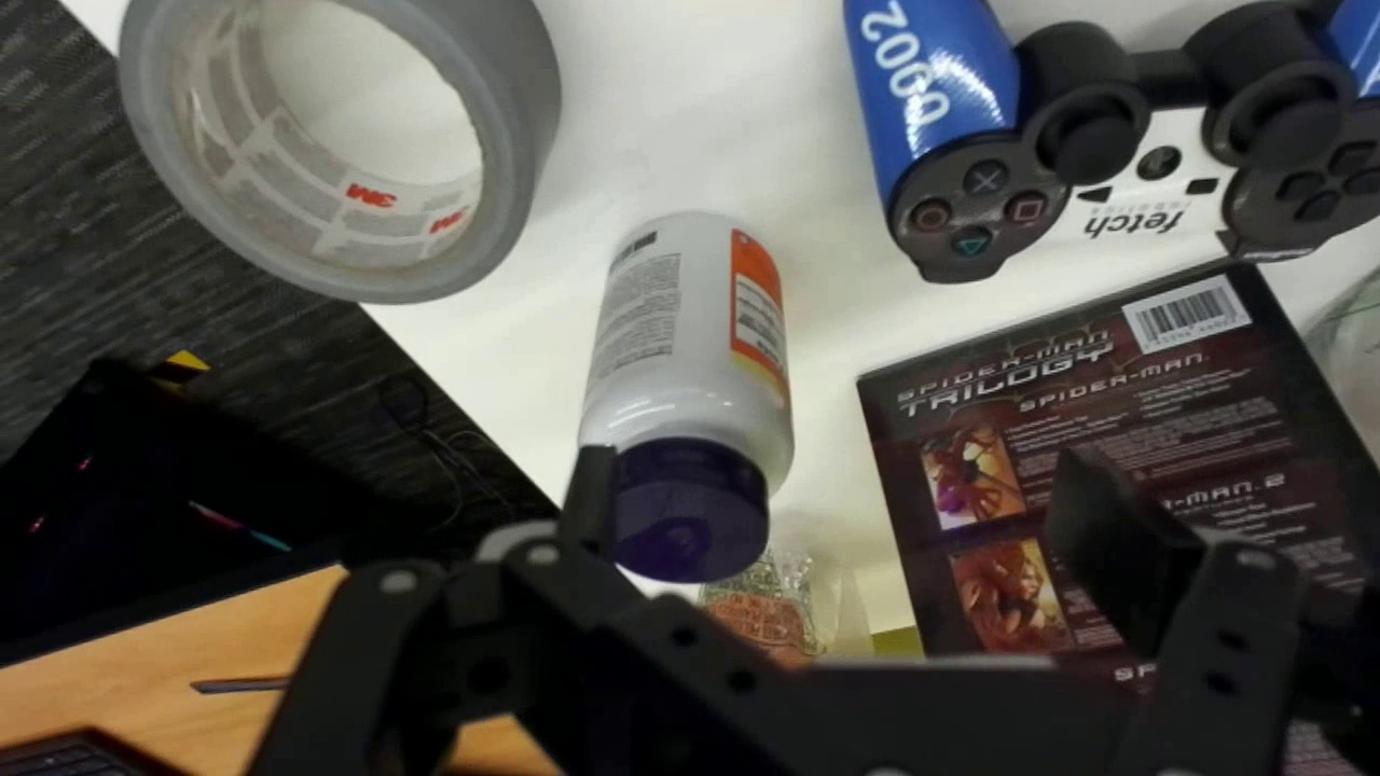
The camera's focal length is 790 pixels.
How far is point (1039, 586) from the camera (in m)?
0.25
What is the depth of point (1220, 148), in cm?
19.4
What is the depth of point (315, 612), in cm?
55.9
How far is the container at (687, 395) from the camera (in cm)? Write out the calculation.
True size ≈ 5.7 cm
Edge pixels: (585, 397), (789, 397)
Size in pixels = 789 − 585 = 204 px
Distance = focal length × true size ÷ size in pixels = 790 × 5.7 ÷ 204 = 22.1 cm
